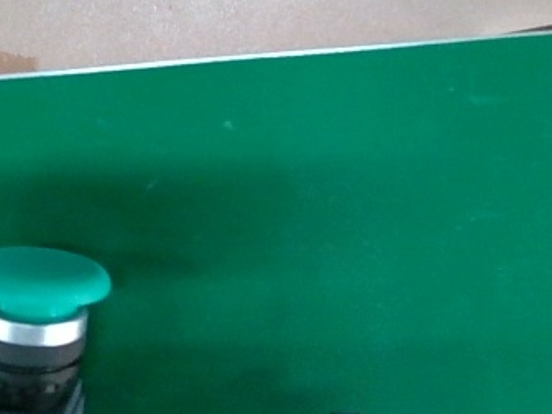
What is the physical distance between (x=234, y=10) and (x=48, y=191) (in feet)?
0.355

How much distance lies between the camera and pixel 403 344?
0.199 meters

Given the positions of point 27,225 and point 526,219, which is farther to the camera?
point 526,219

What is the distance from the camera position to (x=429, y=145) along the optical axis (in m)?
0.189

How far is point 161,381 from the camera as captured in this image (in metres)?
0.190

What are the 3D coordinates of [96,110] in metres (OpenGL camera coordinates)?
(-0.050, 0.027, -0.172)

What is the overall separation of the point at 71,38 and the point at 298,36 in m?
0.087

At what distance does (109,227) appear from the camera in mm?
179

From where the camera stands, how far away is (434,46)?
183 mm

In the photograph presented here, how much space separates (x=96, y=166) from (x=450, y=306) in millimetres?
113

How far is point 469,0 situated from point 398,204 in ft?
0.353

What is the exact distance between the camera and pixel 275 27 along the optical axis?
0.244 m

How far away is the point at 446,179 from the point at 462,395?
0.222 feet

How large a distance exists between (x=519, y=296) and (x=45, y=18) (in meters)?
0.189

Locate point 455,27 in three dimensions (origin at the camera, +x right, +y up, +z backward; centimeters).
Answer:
(6.8, 6.9, -25.5)

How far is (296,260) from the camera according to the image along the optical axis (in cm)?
18.9

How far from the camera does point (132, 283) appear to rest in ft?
0.599

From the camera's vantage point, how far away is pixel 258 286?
0.619 feet

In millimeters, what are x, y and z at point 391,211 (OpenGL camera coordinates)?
(33, -1, -191)

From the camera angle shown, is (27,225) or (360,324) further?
(360,324)
